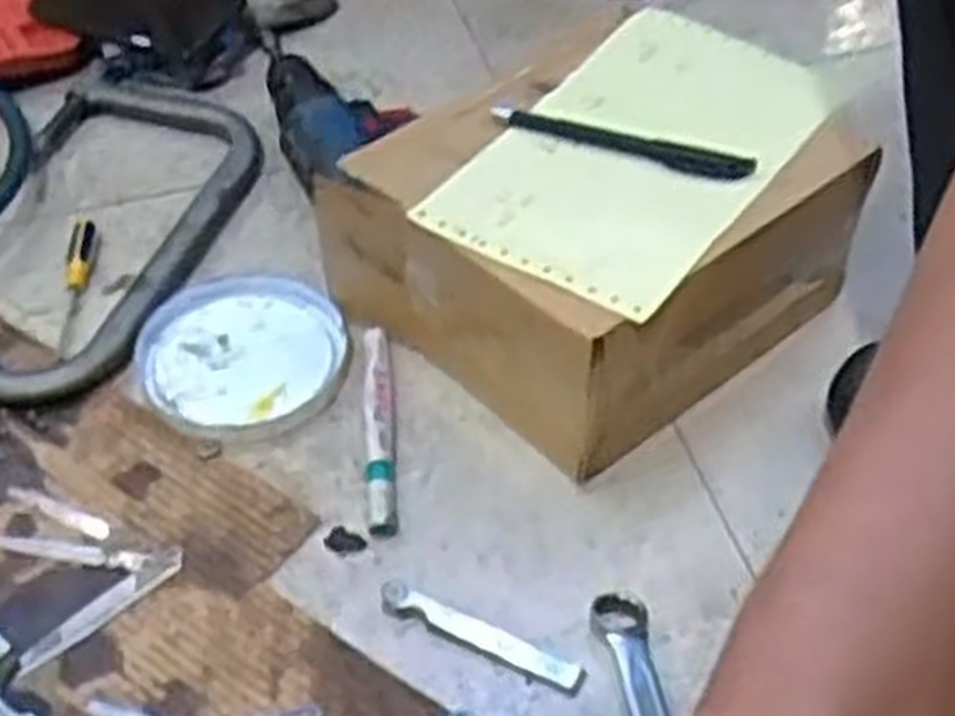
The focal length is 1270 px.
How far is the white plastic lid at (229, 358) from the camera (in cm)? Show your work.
Edge pixels: (133, 358), (347, 358)
Real size across the view ~ 12.5 cm
Apparent size = 347 - 133 = 214 px
Depth = focal length * real size / apparent size = 1270 * 12.5 / 214 = 74.2 cm
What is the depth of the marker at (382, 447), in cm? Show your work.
Edge pixels: (378, 329), (381, 540)
Real size across the view ~ 11.6 cm
Apparent size = sqrt((381 - 378)**2 + (540 - 329)**2) = 211 px
Depth = focal length * real size / apparent size = 1270 * 11.6 / 211 = 69.8 cm
